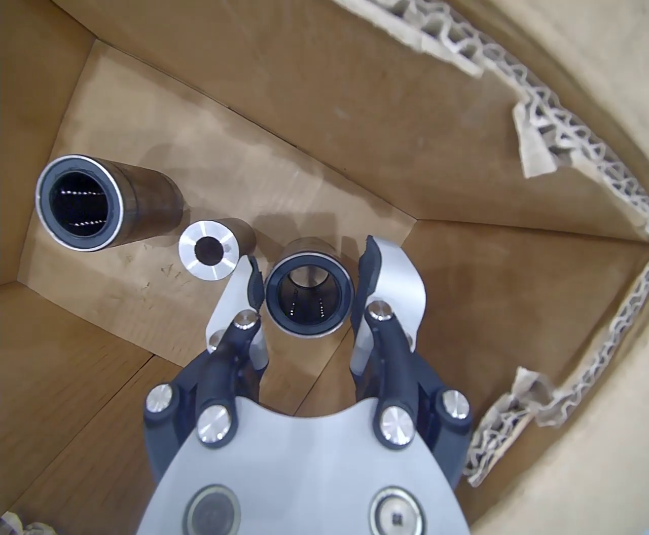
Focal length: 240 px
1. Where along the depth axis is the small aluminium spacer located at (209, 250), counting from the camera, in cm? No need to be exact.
It's 16 cm away.
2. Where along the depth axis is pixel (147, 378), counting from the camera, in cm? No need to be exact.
It's 19 cm away.
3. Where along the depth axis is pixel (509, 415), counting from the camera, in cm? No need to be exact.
It's 7 cm away.
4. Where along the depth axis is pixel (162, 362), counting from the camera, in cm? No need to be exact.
It's 21 cm away.
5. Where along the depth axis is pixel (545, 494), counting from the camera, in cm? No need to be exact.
It's 7 cm away.
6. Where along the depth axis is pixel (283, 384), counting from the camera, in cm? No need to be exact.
It's 23 cm away.
